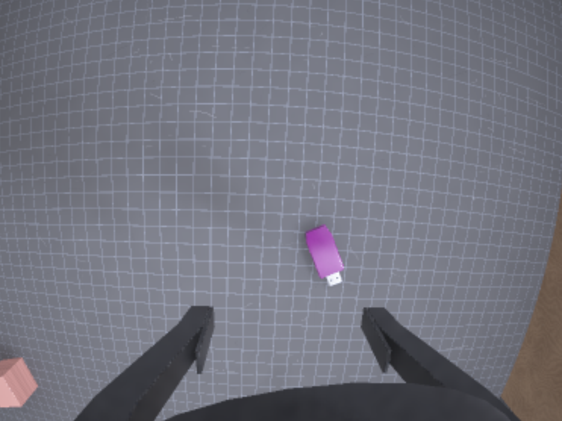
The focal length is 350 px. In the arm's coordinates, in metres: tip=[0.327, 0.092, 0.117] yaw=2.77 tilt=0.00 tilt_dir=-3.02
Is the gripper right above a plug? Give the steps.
Plug: at (324, 253)
Where the gripper would land: (282, 267)
Offset right in the image ~ 0.023 m
Offset up in the image ~ 0.011 m
Image right, in the arm's axes = (cos(yaw), sin(yaw)) = (cos(2.77), sin(2.77)) = (-0.932, 0.363)
Image up, in the arm's axes = (-sin(yaw), cos(yaw)) = (-0.363, -0.932)
Move = offset right * image right + offset up * image up = 0.023 * (-0.932, 0.363) + 0.011 * (-0.363, -0.932) = (-0.025, -0.002) m
Goal = tip + move = (0.327, 0.092) + (-0.025, -0.002) = (0.302, 0.090) m
Length of the move = sqrt((-0.025)**2 + (-0.002)**2) = 0.025 m
Lined up (within 0.02 m)? 0.025 >= 0.02, so no
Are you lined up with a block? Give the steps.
Block: at (11, 382)
Where the gripper would land: (282, 267)
Offset right in the image ~ -0.199 m
Offset up in the image ~ -0.087 m
Image right, in the arm's axes = (cos(yaw), sin(yaw)) = (cos(2.77), sin(2.77)) = (-0.932, 0.363)
Image up, in the arm's axes = (-sin(yaw), cos(yaw)) = (-0.363, -0.932)
Move = offset right * image right + offset up * image up = -0.199 * (-0.932, 0.363) + (-0.087) * (-0.363, -0.932) = (0.217, 0.009) m
Goal = tip + move = (0.327, 0.092) + (0.217, 0.009) = (0.544, 0.101) m
Length of the move = sqrt(0.217**2 + 0.009**2) = 0.217 m
Lined up (within 0.02 m)? 0.217 >= 0.02, so no
